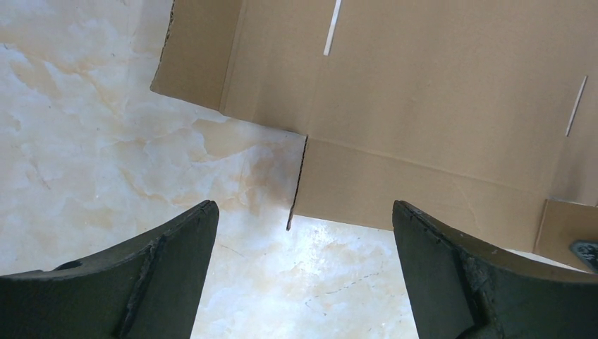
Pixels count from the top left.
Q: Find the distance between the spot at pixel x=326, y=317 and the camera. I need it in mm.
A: ~258 mm.
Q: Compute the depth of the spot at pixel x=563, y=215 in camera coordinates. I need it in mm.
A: ~278 mm.
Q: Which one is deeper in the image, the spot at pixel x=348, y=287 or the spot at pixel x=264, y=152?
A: The spot at pixel x=348, y=287.
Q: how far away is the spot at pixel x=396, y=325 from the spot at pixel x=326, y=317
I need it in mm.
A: ~72 mm.
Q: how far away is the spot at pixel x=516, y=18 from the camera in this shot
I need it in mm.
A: ~260 mm.
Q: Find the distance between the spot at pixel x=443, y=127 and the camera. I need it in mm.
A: ~258 mm.
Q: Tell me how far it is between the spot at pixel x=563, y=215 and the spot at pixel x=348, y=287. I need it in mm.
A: ~211 mm.
